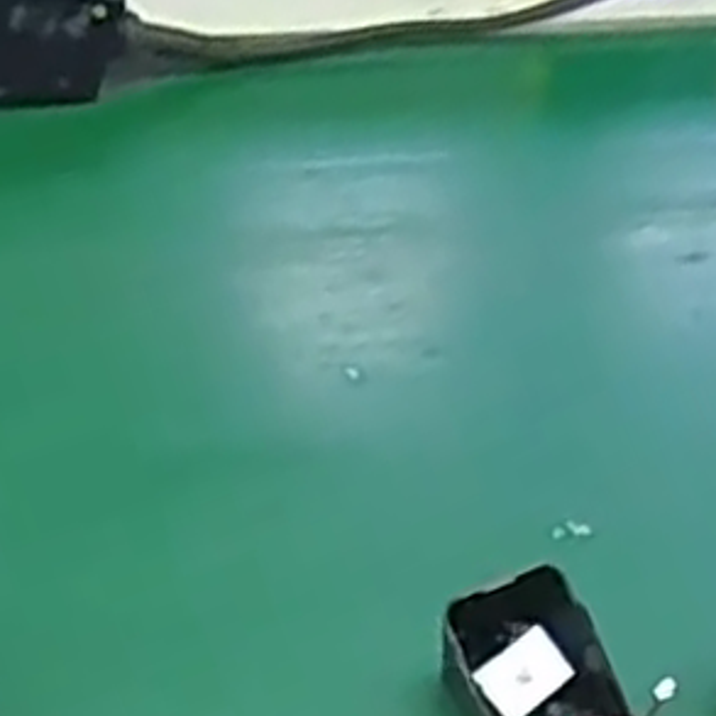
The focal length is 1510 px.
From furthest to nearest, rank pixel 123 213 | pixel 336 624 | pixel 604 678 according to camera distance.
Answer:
1. pixel 123 213
2. pixel 336 624
3. pixel 604 678

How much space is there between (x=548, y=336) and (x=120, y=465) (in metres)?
0.167

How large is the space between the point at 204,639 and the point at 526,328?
16.8 cm

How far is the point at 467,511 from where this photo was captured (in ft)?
1.833

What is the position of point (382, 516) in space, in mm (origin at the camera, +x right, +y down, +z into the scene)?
(9, 59, 564)

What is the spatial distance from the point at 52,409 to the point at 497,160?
8.12 inches

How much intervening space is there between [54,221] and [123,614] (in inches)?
6.63

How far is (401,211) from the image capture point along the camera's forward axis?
614 mm

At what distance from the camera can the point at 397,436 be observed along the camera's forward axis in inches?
22.49

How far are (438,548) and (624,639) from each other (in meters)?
0.080

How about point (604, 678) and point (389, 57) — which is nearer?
point (604, 678)

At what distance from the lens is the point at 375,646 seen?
21.71 inches

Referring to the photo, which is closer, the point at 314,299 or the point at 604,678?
the point at 604,678

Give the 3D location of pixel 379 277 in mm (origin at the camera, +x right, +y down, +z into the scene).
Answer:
(9, -31, 598)

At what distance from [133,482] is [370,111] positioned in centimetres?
19.2

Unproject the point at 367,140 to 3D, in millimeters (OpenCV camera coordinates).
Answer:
(5, -88, 638)

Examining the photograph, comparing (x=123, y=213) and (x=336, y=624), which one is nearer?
(x=336, y=624)

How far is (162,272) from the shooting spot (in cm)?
61.2

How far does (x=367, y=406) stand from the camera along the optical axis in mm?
576

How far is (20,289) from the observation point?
0.598 meters

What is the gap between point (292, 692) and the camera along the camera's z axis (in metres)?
0.545

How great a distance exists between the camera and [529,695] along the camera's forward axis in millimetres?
450

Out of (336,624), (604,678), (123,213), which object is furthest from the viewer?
(123,213)
